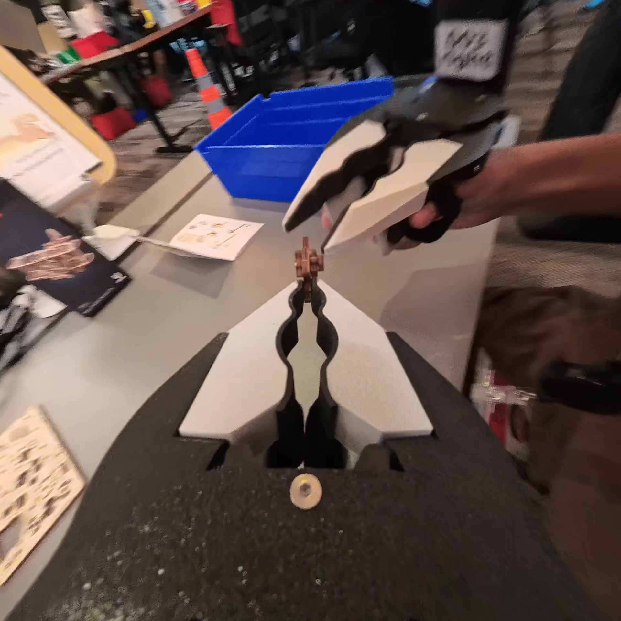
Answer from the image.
Of the point at (x=40, y=199) and the point at (x=169, y=389), nearest the camera position is the point at (x=169, y=389).
Relative to the camera, the point at (x=423, y=552) sits at a depth of 0.042 meters.
The point at (x=95, y=38) is more remote from the camera than the point at (x=572, y=320) by 1.771 meters.
From the point at (x=430, y=50) to the point at (x=40, y=199) it is 1.873 meters.
Between the point at (x=309, y=366) and the point at (x=430, y=50), the lens is nearest to the point at (x=309, y=366).
